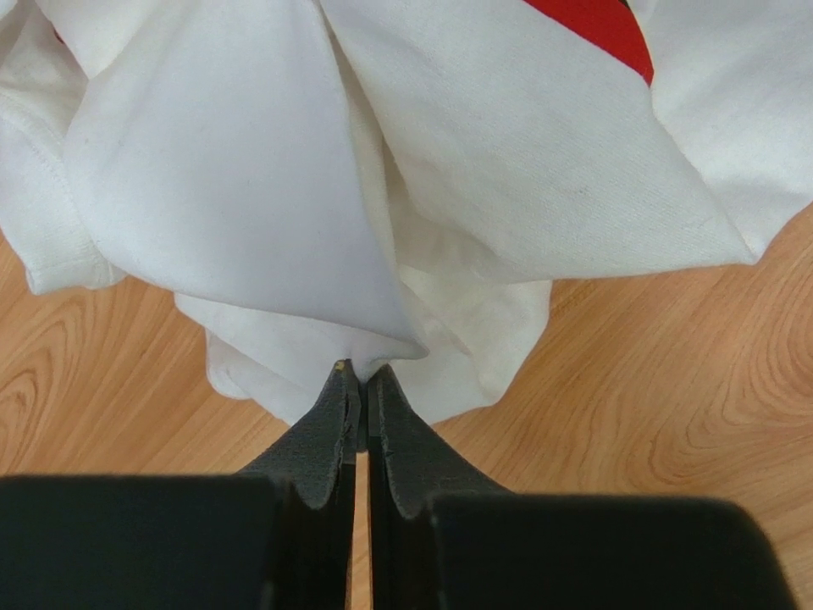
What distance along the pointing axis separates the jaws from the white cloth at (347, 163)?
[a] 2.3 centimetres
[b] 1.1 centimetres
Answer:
a
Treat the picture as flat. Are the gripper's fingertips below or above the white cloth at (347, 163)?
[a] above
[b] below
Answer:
b
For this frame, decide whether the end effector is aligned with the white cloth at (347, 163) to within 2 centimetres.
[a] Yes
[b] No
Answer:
b
